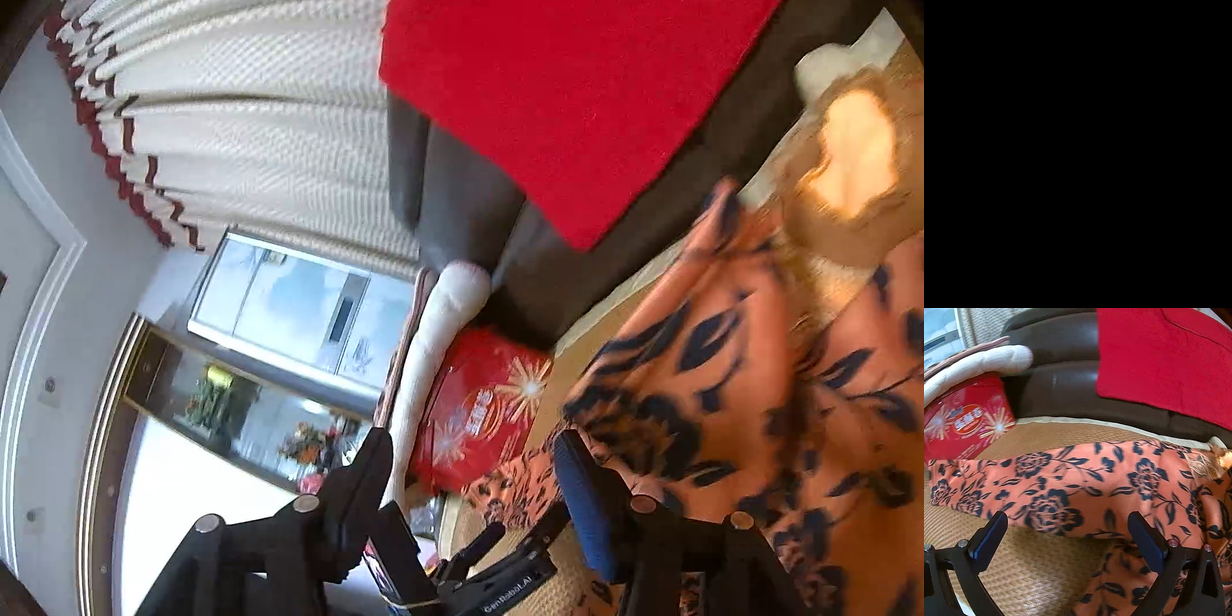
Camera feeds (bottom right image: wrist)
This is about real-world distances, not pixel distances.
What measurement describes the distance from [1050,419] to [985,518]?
0.336 metres

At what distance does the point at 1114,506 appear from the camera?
0.170 m

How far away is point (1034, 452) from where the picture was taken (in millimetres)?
290

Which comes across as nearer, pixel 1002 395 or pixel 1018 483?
pixel 1018 483

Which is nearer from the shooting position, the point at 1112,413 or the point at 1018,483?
the point at 1018,483

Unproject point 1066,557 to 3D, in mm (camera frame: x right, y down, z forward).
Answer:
(-12, 109, 141)

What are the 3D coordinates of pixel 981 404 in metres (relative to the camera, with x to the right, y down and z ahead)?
(-0.247, -0.154, 0.299)

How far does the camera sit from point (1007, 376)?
40.1 cm

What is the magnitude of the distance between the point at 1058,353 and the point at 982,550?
55.1 centimetres

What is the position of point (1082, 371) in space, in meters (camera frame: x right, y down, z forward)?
(0.017, -0.261, 0.366)

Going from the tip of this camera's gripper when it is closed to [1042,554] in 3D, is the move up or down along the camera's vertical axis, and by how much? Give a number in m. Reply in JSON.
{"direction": "down", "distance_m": 0.067}

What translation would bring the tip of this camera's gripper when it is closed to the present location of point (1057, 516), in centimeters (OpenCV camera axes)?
(-1.4, 2.2, 3.6)

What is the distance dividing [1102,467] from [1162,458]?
0.376 ft

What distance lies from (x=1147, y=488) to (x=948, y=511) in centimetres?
35.2

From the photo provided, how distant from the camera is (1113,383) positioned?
1.156ft

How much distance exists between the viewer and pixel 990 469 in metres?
0.252

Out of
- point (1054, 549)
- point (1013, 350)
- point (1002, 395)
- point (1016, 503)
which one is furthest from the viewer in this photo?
point (1002, 395)

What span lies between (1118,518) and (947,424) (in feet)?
1.239

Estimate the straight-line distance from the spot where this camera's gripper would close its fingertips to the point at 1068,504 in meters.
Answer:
0.050

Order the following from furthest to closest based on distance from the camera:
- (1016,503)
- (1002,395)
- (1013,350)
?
1. (1002,395)
2. (1013,350)
3. (1016,503)

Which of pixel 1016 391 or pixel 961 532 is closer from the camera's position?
pixel 961 532

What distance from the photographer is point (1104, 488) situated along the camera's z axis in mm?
195

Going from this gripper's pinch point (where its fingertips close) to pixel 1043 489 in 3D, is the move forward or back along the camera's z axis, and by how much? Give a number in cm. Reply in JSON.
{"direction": "forward", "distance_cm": 7.1}

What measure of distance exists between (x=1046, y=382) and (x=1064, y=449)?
269 mm

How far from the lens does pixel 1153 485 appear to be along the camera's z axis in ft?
0.638

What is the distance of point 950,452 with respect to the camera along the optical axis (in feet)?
0.803

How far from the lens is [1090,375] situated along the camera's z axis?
0.361 m
